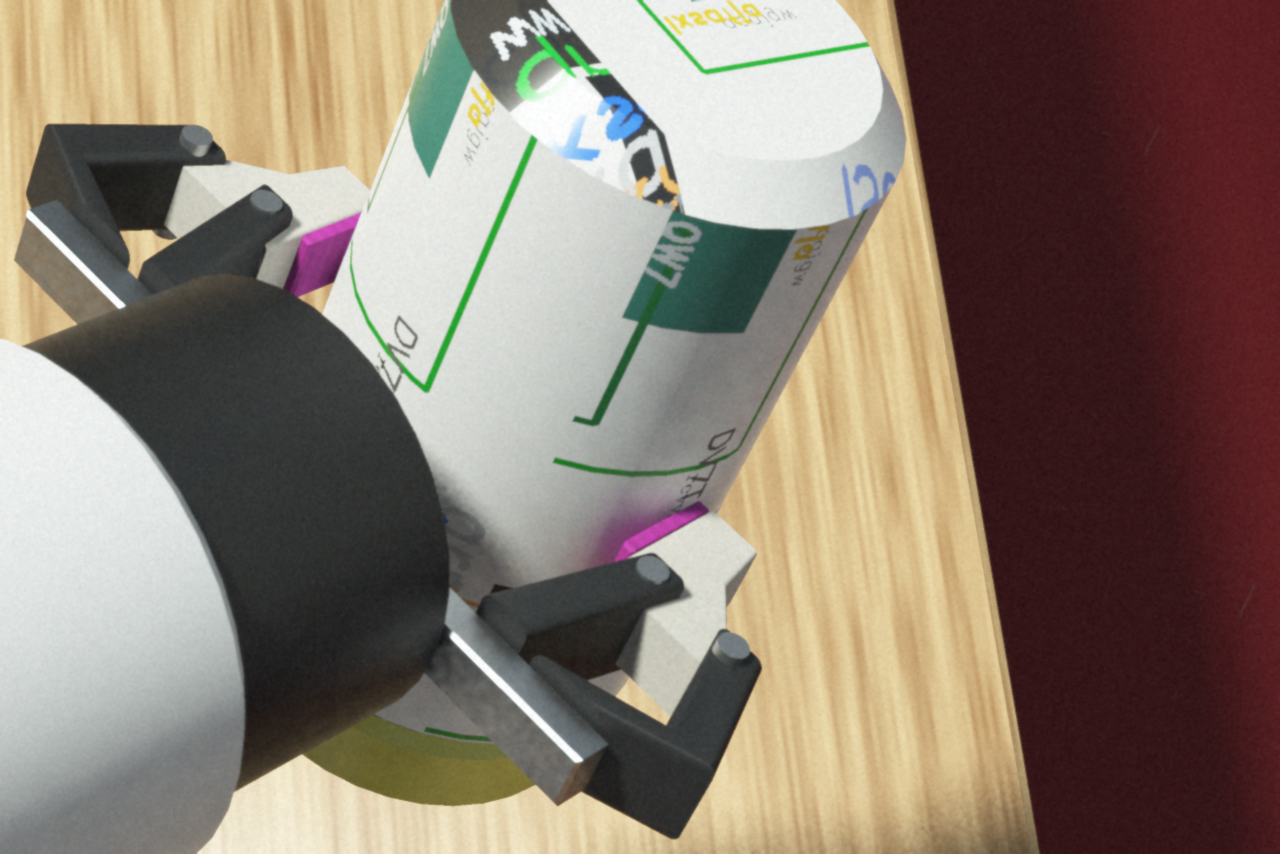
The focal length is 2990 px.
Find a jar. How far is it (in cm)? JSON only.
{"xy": [597, 288], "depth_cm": 37.3}
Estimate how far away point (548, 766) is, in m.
0.37
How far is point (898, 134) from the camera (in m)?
0.39
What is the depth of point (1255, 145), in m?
1.42
